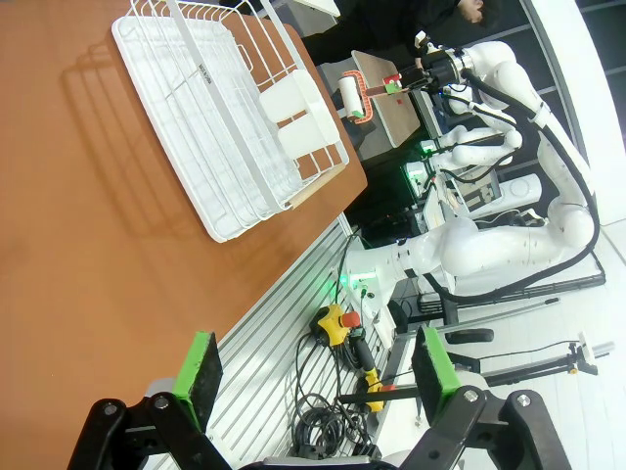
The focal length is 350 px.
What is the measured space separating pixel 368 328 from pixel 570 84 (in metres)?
3.119

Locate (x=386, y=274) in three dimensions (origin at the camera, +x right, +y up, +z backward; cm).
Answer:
(21.8, -10.1, -102.8)

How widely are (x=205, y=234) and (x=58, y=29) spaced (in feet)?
1.288

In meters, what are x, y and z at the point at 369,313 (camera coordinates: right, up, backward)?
(0.164, -0.213, -1.004)

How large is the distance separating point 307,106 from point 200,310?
408 mm

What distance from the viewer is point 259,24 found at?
83.0 cm

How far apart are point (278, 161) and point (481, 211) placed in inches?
93.51

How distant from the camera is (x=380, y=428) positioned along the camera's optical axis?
834 millimetres

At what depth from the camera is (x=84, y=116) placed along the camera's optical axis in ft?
1.231

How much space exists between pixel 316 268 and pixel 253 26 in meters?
0.658

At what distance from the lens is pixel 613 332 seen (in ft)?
5.689

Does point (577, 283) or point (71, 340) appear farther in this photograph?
point (577, 283)

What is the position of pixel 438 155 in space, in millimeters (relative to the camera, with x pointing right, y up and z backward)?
(802, 541, -2122)

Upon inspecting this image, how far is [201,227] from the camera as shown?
1.676 feet

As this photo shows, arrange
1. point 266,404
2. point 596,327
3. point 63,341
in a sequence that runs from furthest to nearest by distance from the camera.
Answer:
1. point 596,327
2. point 266,404
3. point 63,341

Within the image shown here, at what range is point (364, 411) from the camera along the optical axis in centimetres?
88.2

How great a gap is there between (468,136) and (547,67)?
6.139ft

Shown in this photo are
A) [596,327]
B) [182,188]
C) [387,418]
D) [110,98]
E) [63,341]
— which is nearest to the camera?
[63,341]

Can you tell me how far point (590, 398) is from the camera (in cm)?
140.1

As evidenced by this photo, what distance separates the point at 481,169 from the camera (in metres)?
2.027

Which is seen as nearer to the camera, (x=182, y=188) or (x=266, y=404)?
(x=182, y=188)

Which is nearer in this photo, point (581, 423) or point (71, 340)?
point (71, 340)

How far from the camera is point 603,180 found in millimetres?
2586
